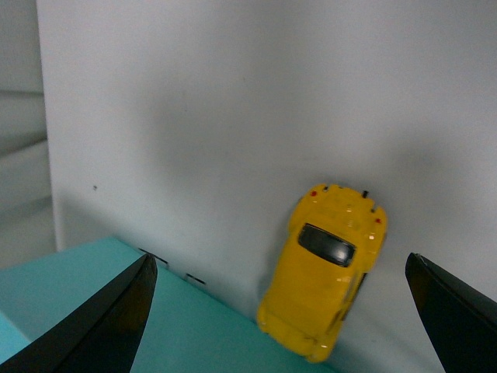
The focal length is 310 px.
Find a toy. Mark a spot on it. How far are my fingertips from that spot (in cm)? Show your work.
Where the fingertips would meet: pixel (275, 256), depth ≈ 10.2 cm
Toy: pixel (337, 225), depth ≈ 14.2 cm
Forward = object depth - fingertip depth = 14.2 - 10.2 = 4.0 cm
Right of the fingertips ≈ 3.2 cm
Down from the fingertips ≈ -0.5 cm
Straight-line distance = sqrt(forward^2 + right^2 + down^2) = sqrt(4.0^2 + 3.2^2 + (-0.5)^2) = 5.1 cm
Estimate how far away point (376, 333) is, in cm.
17.7
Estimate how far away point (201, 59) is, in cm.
19.5
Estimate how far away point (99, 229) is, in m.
0.293
